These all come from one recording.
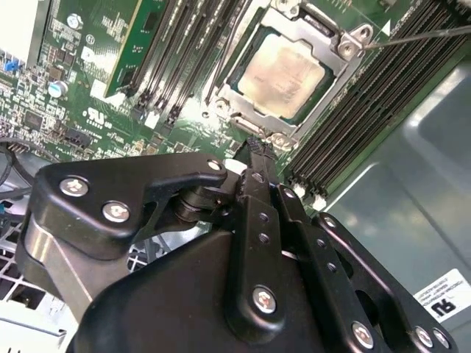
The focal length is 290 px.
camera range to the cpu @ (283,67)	17.4 cm
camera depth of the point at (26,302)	20.0 cm
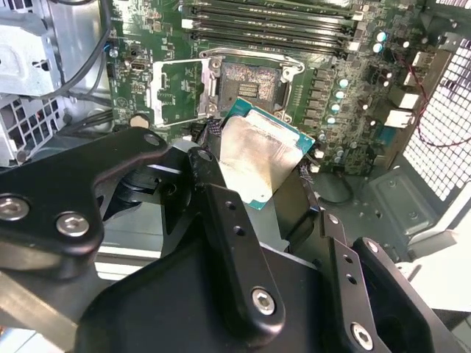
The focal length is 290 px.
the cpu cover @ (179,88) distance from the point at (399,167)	23.9 cm
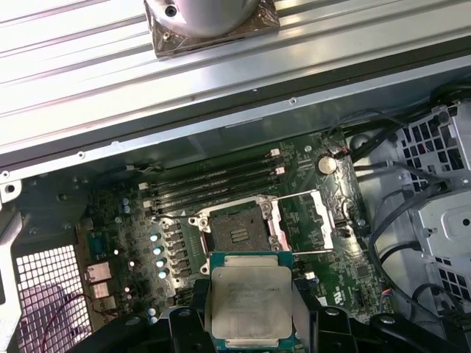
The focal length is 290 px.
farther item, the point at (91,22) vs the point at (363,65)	The point at (91,22)
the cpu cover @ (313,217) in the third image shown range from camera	32.4 cm
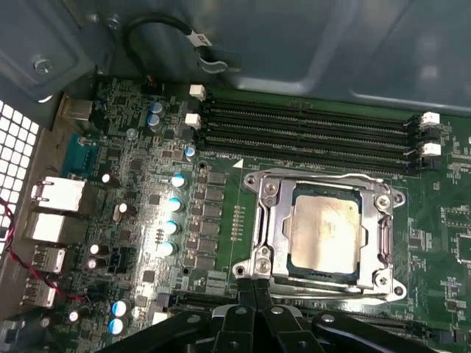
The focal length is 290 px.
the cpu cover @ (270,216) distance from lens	17.6 cm
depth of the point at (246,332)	9.6 cm
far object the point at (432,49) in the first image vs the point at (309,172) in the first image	The point at (309,172) in the first image
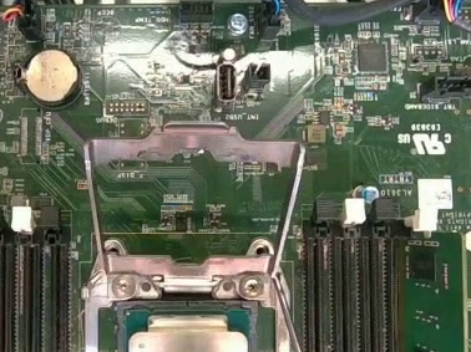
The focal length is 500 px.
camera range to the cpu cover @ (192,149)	18.4 cm
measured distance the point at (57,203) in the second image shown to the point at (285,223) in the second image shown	9.5 cm
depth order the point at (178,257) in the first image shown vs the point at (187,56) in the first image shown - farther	The point at (187,56) in the first image shown
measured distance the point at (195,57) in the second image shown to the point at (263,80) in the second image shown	7.0 cm
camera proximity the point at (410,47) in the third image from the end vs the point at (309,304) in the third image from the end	The point at (309,304) in the third image from the end
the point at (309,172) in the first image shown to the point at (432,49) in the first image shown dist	10.7 cm
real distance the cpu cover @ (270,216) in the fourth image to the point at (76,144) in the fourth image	12.8 cm
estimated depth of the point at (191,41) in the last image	19.2 cm
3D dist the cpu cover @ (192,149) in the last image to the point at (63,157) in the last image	4.9 cm
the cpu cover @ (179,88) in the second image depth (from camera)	29.9 cm
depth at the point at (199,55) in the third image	36.1 cm
